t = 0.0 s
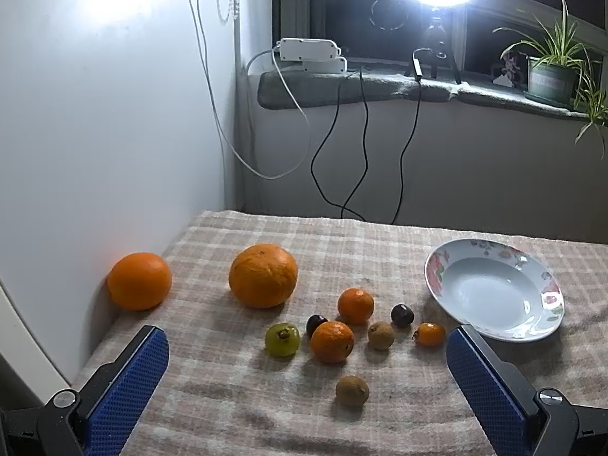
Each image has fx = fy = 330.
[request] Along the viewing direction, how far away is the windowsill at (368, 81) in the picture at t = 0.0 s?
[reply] 634 millimetres
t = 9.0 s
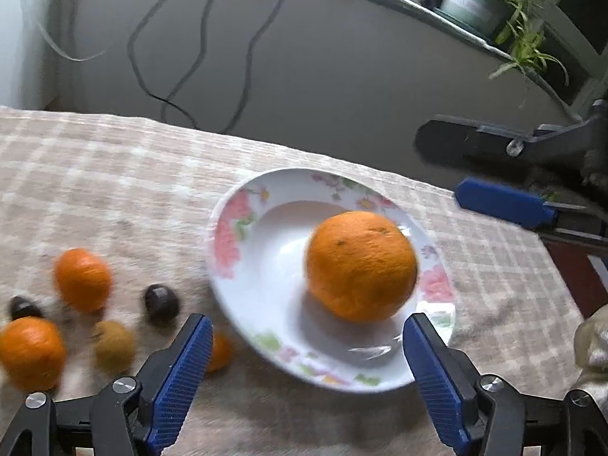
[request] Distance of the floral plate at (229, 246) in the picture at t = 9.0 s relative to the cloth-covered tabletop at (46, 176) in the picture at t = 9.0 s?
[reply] 174 millimetres
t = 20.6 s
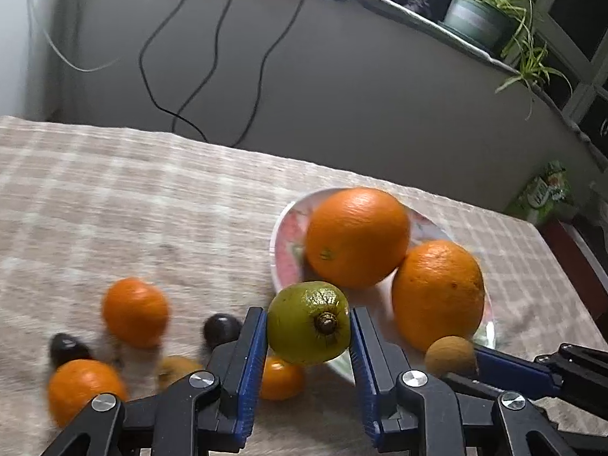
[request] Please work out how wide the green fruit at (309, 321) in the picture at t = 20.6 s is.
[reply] 29 millimetres
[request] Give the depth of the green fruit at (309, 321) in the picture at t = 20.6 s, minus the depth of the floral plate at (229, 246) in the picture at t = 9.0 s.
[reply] -92 millimetres
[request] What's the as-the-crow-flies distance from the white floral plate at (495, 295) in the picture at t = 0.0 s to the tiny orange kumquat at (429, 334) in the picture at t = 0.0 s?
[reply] 124 millimetres
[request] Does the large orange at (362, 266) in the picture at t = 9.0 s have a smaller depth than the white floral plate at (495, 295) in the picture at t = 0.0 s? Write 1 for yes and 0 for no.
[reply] 1
